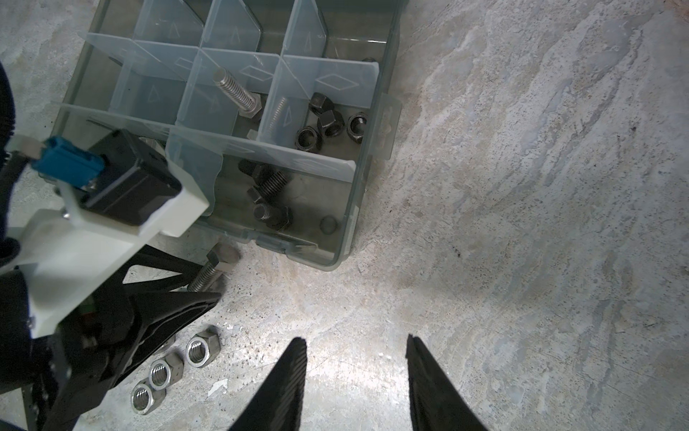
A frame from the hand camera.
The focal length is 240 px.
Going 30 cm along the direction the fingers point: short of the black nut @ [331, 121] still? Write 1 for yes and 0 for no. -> 0
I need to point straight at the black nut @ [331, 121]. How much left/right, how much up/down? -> Left by 1.5 cm and up by 6.0 cm
